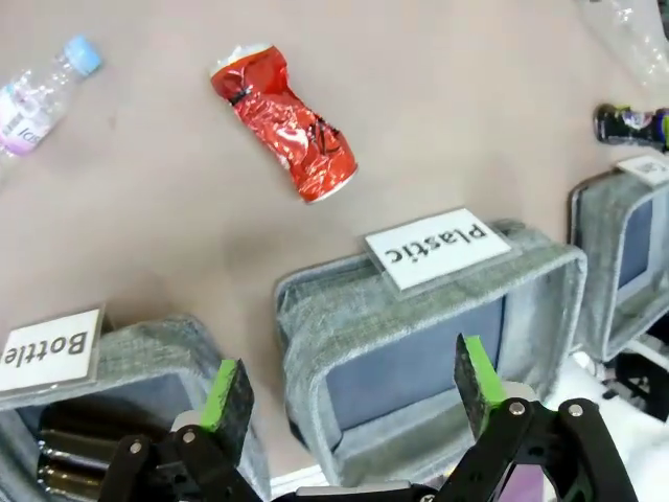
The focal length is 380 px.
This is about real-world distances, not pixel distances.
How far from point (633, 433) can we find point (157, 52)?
86.3 cm

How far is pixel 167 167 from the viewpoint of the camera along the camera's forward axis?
273mm

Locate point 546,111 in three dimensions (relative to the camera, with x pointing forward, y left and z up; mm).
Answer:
(363, -241, 165)

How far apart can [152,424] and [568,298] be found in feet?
1.459

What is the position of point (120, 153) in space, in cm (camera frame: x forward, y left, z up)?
(25.8, 16.8, 8.1)

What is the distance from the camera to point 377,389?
1.270 feet

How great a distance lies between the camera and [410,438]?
39.2cm

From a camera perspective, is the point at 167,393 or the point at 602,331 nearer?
the point at 167,393

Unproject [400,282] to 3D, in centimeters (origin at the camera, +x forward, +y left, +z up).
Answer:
(28.6, -5.1, -2.0)

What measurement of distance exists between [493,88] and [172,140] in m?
0.307

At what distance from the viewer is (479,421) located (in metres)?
0.104

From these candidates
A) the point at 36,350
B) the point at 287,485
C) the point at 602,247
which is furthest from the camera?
the point at 287,485

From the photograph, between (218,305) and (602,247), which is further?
(602,247)

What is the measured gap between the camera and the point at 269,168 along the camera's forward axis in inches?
11.74

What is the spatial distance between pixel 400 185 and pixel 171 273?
215mm

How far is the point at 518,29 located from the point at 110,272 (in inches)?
18.46

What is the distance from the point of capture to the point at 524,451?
3.42 inches

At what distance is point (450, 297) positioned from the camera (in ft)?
0.870

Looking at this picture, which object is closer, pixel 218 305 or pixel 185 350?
pixel 185 350

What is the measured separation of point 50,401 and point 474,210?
0.417m

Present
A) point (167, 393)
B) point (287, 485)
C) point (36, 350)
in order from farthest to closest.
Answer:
point (287, 485) > point (167, 393) > point (36, 350)

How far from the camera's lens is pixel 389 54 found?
0.978 ft

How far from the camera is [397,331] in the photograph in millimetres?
243
